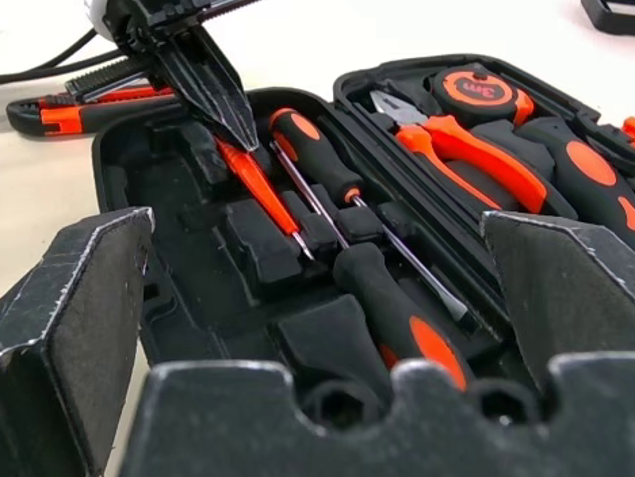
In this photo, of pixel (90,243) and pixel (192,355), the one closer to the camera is pixel (90,243).
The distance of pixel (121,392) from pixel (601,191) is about 27 cm.
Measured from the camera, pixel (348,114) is 32 cm away.
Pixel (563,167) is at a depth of 30 cm.
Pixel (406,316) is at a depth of 21 cm.
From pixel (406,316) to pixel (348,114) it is 16 cm.
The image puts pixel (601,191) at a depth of 28 cm.
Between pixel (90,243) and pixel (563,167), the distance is 28 cm.
